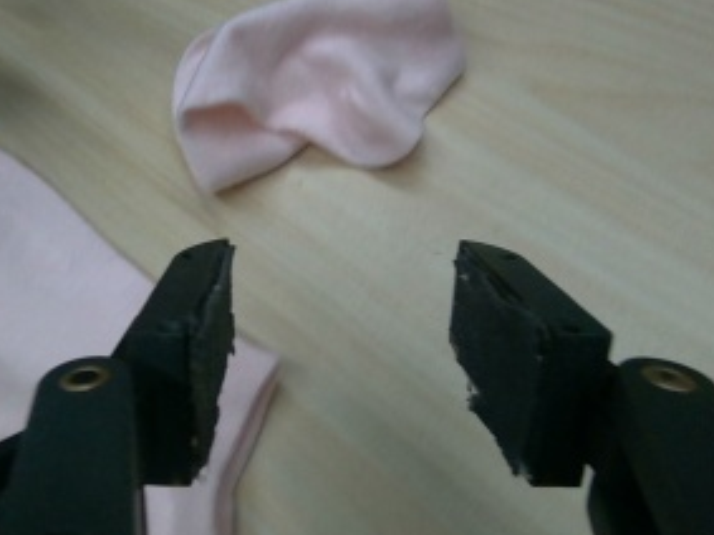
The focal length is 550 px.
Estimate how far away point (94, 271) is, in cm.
18.3
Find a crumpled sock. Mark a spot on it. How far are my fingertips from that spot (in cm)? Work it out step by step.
Where the fingertips would meet: at (340, 281), depth ≈ 11.2 cm
Crumpled sock: at (319, 71), depth ≈ 18.4 cm
Ahead = object depth - fingertip depth = 18.4 - 11.2 = 7.2 cm
Right of the fingertips ≈ -0.1 cm
Down from the fingertips ≈ -6.6 cm
Total distance = √(ahead² + right² + down²) = √(7.2² + (-0.1)² + (-6.6)²) = 9.8 cm
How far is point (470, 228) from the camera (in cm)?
17.0
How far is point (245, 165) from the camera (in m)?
0.180
